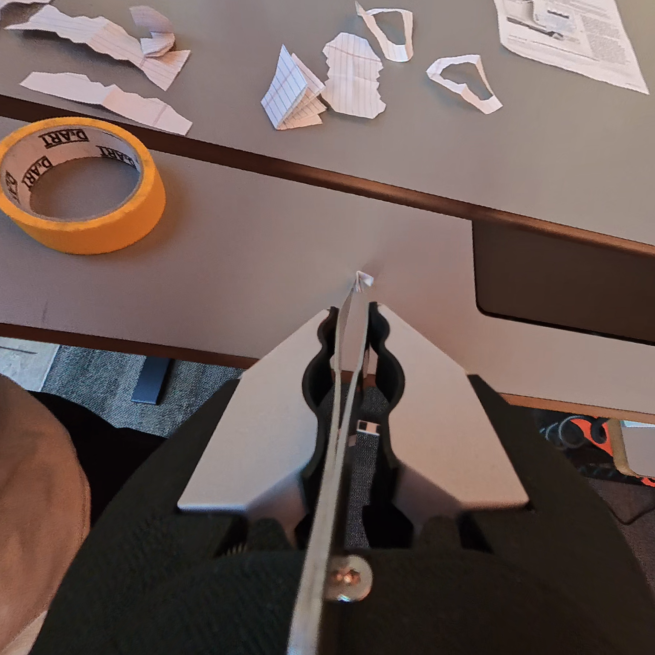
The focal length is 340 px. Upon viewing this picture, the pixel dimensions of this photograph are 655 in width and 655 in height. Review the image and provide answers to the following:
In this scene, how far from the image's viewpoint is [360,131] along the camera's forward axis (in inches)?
13.04

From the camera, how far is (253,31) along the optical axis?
1.196 feet

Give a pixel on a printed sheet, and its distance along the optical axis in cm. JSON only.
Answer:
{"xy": [565, 13], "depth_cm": 48.1}

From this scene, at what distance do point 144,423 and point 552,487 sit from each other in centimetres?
127.7

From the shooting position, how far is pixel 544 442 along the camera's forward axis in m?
0.07

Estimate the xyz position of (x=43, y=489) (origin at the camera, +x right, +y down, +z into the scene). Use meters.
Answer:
(-0.231, 0.135, 0.304)

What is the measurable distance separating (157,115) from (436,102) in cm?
26.9

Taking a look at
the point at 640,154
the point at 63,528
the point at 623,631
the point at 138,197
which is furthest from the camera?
the point at 640,154

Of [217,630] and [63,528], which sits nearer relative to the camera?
[217,630]

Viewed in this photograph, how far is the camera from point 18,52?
1.023 feet

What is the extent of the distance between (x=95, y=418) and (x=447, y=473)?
0.47m

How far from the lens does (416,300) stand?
0.877ft

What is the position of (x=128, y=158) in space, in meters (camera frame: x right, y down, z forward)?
(-0.145, -0.125, 0.277)

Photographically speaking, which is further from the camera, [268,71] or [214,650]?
[268,71]

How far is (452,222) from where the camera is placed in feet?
0.99

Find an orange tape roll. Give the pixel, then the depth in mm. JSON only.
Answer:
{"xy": [77, 186], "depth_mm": 270}

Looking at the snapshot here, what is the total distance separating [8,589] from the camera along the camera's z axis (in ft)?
0.83

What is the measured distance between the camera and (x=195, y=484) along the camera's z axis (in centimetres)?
6.9

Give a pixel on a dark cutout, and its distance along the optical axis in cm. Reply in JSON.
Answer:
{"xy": [592, 284], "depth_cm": 29.5}

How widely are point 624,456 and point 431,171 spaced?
70.0cm
